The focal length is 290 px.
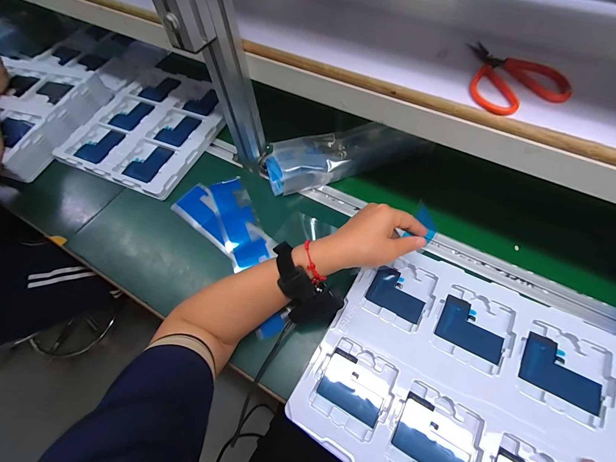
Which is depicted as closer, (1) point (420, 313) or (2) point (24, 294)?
(1) point (420, 313)

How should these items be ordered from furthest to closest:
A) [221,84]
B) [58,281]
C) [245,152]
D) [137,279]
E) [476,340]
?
[58,281] → [245,152] → [137,279] → [221,84] → [476,340]

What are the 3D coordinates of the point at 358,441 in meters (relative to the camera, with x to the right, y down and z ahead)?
(0.058, 0.238, 0.333)

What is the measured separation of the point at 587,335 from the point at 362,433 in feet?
0.968

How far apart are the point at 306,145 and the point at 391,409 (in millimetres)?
432

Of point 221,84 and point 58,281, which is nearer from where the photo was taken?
point 221,84

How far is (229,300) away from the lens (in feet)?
1.203

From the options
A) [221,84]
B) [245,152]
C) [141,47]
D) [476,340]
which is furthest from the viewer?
[141,47]

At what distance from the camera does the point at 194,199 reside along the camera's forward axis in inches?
21.25

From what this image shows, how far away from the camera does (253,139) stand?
20.14 inches

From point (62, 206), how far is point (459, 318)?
0.739m

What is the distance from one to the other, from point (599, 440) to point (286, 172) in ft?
1.651

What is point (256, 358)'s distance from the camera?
1.351ft

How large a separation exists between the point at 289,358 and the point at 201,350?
5.70 inches

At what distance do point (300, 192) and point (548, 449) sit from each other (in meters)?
0.467

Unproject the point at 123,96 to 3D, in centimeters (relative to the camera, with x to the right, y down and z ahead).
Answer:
(-42.1, -30.7, 66.8)

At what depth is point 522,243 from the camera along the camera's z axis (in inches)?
28.50

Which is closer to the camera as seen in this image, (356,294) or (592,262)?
(356,294)

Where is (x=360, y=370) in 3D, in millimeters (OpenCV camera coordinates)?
(68, 177, 374)

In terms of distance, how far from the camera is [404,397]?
13.75 inches

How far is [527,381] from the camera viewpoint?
34.4cm

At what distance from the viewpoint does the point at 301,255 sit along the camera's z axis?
13.73 inches

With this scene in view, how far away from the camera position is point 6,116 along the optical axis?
591 mm
